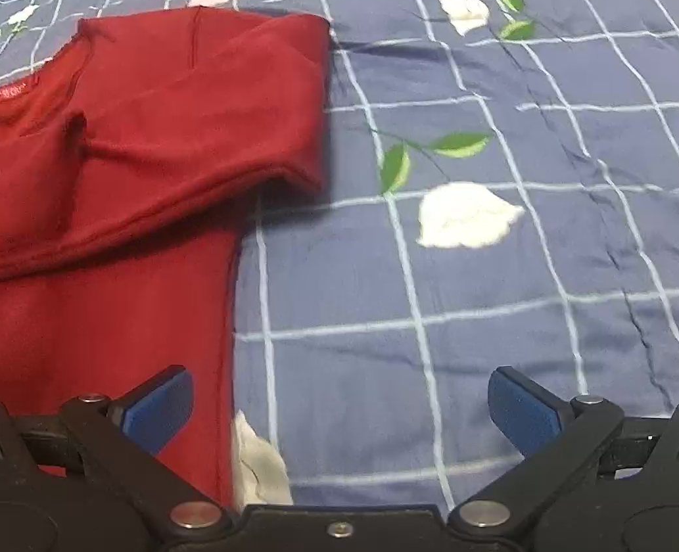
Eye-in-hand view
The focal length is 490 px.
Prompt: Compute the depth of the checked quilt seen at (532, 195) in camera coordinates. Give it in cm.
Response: 24.2 cm

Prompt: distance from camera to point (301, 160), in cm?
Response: 23.0 cm

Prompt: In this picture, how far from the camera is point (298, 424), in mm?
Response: 208 mm

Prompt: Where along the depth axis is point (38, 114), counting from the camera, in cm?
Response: 32.9 cm

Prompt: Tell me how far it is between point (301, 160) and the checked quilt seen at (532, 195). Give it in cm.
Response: 12.1 cm

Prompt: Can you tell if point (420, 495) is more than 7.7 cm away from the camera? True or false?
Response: true

